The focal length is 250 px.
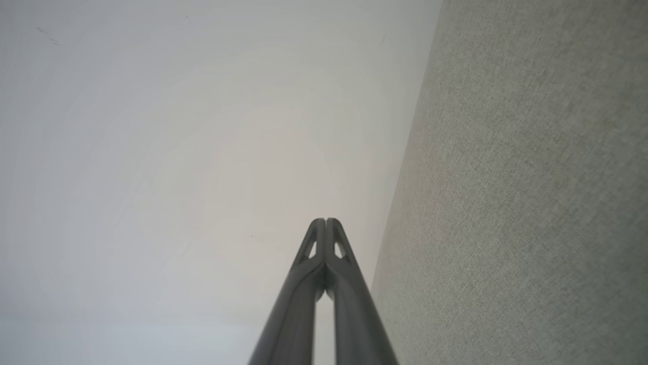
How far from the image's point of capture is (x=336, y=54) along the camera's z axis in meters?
0.471

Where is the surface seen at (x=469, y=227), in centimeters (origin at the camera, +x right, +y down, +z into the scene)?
(10.8, 2.0, 18.7)

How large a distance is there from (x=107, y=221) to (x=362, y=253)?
0.704m

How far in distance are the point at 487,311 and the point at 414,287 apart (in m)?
0.134

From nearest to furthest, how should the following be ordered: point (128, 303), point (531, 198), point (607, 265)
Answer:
point (607, 265)
point (531, 198)
point (128, 303)

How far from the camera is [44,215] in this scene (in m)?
0.619

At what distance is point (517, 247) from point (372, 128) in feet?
1.492

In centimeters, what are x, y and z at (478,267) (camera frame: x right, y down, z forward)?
(10.8, 4.7, 17.5)

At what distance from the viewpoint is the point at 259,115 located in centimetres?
52.7

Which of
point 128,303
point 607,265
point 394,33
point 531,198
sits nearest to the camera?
point 607,265

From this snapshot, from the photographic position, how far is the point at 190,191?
2.014 ft

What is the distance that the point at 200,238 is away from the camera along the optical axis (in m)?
0.687

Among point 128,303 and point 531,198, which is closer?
point 531,198

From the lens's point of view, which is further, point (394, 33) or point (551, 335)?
point (394, 33)

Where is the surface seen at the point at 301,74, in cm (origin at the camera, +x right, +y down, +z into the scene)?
(-4.7, -24.6, 48.8)

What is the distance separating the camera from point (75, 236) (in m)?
0.665

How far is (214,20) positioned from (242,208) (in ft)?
1.317

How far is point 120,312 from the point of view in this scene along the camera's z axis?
2.762ft

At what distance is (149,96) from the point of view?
494mm

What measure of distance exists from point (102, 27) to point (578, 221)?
26.80 inches

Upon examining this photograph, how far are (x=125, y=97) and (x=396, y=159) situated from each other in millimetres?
592

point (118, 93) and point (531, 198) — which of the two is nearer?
point (531, 198)

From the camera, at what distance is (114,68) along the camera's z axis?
1.514 feet
